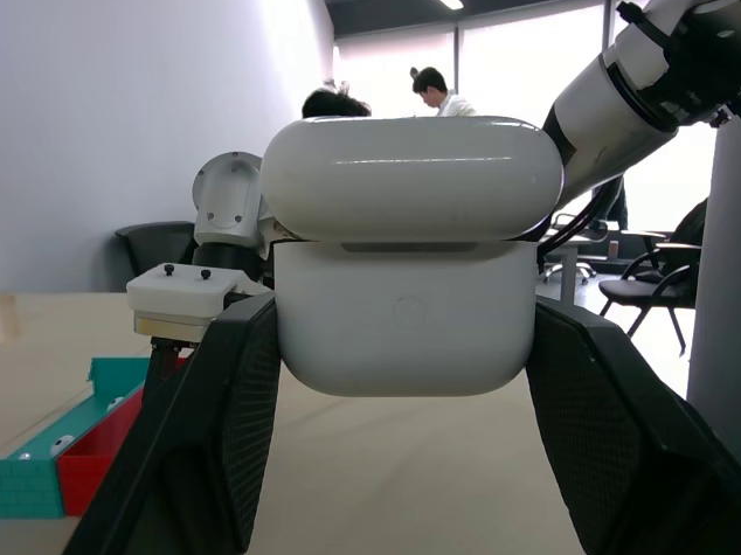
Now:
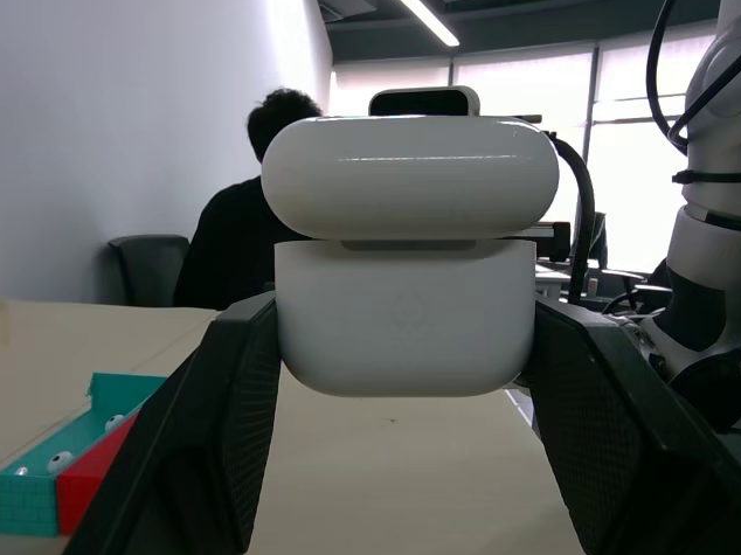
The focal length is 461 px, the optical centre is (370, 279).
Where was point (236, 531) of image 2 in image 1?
on the gripper
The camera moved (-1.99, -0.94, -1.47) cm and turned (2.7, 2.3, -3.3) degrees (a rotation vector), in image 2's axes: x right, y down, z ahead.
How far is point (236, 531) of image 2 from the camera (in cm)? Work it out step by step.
In image 1: it moves with the camera, so can't triangulate
Estimated depth ≈ 6.6 cm
